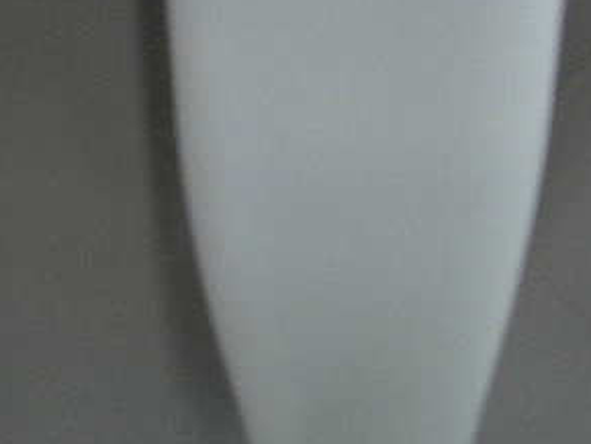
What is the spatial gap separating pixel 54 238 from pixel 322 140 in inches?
2.23

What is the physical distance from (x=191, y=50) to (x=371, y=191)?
1.44 inches

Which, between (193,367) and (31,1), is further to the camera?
(193,367)

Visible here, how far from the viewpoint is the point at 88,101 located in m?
0.16

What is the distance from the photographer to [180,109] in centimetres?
15.5

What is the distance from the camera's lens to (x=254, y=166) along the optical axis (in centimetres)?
15.1

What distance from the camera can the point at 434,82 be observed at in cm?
14.9

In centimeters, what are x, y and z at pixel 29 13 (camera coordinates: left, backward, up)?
(4.5, -15.7, 3.5)

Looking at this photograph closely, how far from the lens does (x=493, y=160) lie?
0.16 m

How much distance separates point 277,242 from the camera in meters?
0.15

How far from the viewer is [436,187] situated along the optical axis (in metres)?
0.15

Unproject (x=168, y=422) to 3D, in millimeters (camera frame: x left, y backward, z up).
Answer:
(25, -190, -40)

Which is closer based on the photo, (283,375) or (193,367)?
(283,375)

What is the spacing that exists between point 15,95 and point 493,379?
0.349ft

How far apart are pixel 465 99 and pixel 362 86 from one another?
0.02 meters

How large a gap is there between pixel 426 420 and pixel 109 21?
3.50 inches

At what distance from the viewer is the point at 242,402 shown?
0.17 metres

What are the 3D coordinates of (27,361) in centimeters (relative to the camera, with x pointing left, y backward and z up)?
(5.2, -18.2, -2.7)

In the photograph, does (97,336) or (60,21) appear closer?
(60,21)

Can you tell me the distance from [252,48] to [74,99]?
0.04 m

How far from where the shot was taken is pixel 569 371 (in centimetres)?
19.0
